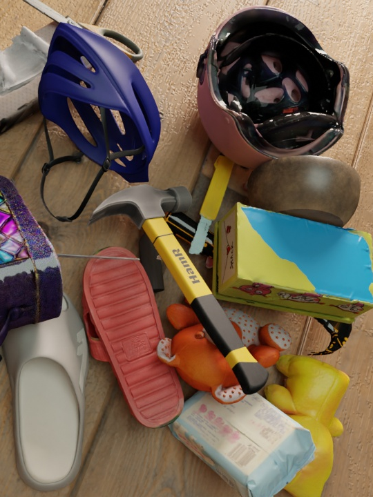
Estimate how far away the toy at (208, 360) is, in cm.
84.3
